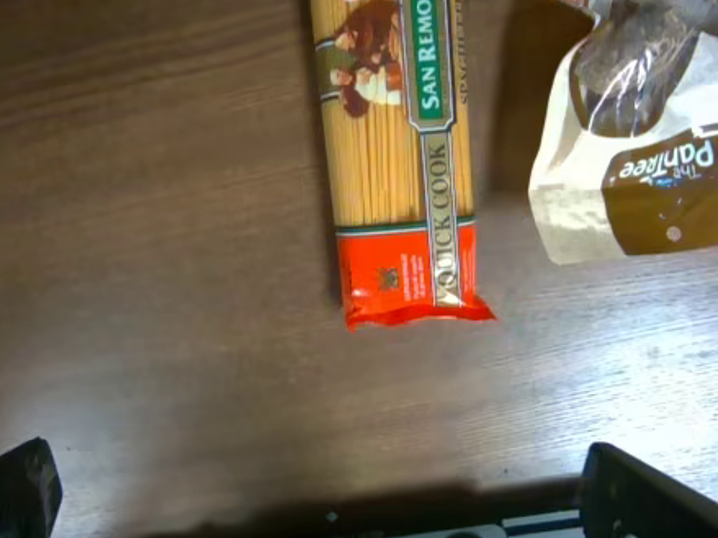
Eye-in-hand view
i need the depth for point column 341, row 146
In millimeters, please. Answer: 302 mm
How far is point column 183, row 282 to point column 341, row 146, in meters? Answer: 0.142 m
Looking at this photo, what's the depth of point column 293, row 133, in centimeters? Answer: 33.1 cm
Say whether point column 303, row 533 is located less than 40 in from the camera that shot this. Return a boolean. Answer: true
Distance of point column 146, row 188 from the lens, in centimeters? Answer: 34.1 cm
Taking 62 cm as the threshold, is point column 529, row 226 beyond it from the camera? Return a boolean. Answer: false
